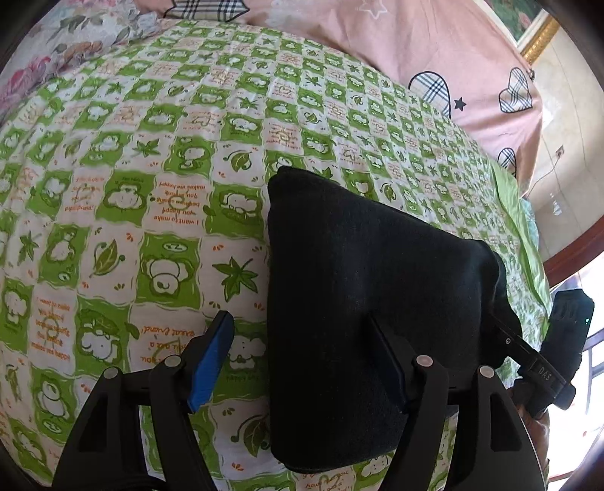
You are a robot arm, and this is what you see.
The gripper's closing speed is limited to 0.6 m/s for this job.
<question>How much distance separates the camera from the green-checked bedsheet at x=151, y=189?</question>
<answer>The depth is 13 cm.</answer>
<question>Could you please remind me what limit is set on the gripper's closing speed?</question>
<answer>The gripper's closing speed is limited to 0.6 m/s.</answer>
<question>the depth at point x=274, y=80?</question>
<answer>24 cm, roughly.</answer>
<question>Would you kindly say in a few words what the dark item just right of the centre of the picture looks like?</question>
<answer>A folded piece of black fabric</answer>
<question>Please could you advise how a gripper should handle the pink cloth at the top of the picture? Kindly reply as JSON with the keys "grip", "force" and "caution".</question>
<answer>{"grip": "pinch a loose fold or edge", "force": "gentle", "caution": "lift slowly to avoid snagging or dragging nearby items"}</answer>
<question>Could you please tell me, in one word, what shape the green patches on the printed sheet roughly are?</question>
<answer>Square</answer>
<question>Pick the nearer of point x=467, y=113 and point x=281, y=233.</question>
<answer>Point x=281, y=233 is nearer.</answer>
